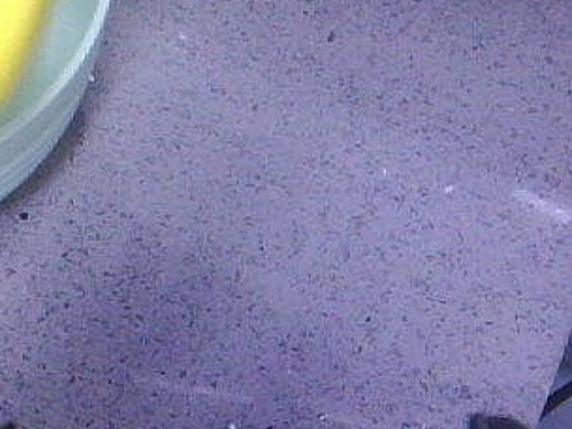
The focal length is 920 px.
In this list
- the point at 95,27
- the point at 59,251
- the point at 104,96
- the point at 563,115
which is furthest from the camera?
the point at 563,115

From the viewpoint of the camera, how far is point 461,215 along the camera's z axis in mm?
396

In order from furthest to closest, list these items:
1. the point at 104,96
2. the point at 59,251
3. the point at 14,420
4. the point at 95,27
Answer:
the point at 104,96, the point at 59,251, the point at 14,420, the point at 95,27

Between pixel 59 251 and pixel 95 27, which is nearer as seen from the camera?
pixel 95 27

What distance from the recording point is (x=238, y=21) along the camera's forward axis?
1.407 ft

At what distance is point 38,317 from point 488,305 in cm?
17.8

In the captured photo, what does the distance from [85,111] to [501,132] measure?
182 millimetres

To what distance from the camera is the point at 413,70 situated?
1.408 ft

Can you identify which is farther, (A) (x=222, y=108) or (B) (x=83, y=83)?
(A) (x=222, y=108)

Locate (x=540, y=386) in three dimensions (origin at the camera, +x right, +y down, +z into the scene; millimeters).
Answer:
(99, 67, 363)

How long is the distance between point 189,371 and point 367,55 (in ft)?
0.57

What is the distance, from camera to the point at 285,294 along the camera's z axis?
36.5cm

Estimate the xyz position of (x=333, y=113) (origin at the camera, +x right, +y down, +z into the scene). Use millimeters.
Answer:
(21, -44, 412)

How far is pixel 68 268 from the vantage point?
35.7 centimetres

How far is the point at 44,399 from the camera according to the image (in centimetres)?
33.1

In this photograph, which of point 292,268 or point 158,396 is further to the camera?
point 292,268

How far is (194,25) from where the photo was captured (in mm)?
424

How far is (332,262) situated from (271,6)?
0.13 metres

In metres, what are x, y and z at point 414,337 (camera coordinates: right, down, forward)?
(0.051, 0.049, 0.365)

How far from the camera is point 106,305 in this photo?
35.2 centimetres

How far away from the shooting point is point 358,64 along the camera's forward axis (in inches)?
16.77

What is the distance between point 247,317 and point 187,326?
0.078ft

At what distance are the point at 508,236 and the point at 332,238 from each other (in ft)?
0.25
